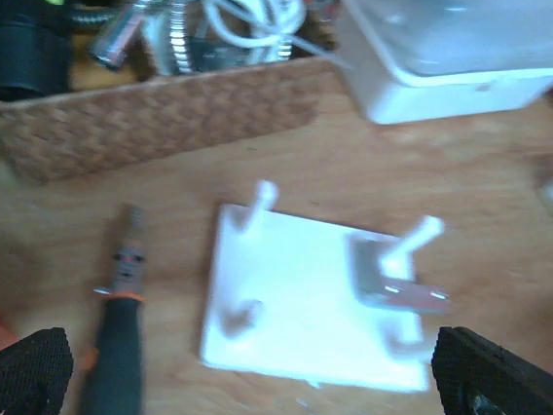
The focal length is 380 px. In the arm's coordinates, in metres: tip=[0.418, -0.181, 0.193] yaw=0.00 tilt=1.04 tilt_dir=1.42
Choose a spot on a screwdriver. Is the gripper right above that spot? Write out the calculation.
Screwdriver: pixel (110, 406)
Where the gripper would land: (185, 412)
Offset right in the picture ≈ -0.043 m
Offset up in the picture ≈ -0.001 m
Picture right, in the arm's axes = (cos(yaw), sin(yaw)) = (cos(0.00), sin(0.00)) = (1.000, 0.000)
Picture up, in the arm's axes = (-sin(yaw), cos(yaw)) = (0.000, 1.000)
Move = offset right × picture right + offset up × picture up = -0.043 × (1.000, 0.000) + (-0.001) × (0.000, 1.000) = (-0.043, -0.001) m
New position = tip + move = (0.418, -0.181) + (-0.043, -0.001) = (0.375, -0.182) m
Distance to move = √((-0.043)² + (-0.001)²) = 0.043 m
Lined up (within 0.02 m)? 0.043 ≥ 0.02, so no
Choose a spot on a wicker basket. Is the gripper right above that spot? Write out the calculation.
Wicker basket: pixel (76, 133)
Where the gripper would land: (185, 412)
Offset right in the picture ≈ -0.093 m
Offset up in the picture ≈ 0.159 m
Picture right, in the arm's axes = (cos(yaw), sin(yaw)) = (cos(0.00), sin(0.00)) = (1.000, 0.000)
Picture up, in the arm's axes = (-sin(yaw), cos(yaw)) = (0.000, 1.000)
Move = offset right × picture right + offset up × picture up = -0.093 × (1.000, 0.000) + 0.159 × (0.000, 1.000) = (-0.093, 0.159) m
New position = tip + move = (0.418, -0.181) + (-0.093, 0.159) = (0.325, -0.022) m
Distance to move = √((-0.093)² + 0.159²) = 0.184 m
Lined up (within 0.02 m)? 0.184 ≥ 0.02, so no
